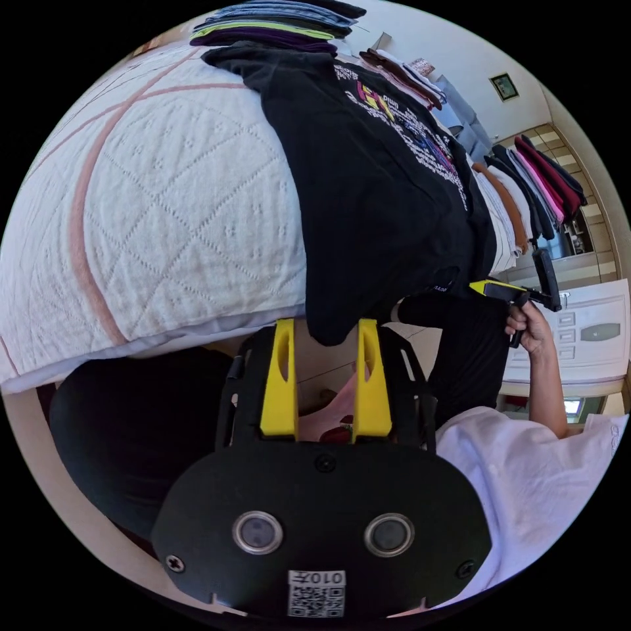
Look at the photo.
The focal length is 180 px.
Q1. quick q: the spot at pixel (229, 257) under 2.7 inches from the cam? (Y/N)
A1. N.

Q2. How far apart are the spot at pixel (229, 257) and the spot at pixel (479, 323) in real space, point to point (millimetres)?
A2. Around 568 millimetres, point to point.

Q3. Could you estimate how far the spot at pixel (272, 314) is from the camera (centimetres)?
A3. The spot at pixel (272, 314) sits about 15.7 centimetres away.

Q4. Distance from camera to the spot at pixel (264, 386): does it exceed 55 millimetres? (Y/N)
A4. Y.

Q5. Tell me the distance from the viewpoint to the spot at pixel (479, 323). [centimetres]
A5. The spot at pixel (479, 323) sits about 38.5 centimetres away.

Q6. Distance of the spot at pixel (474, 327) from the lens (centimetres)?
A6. The depth is 39.4 centimetres.

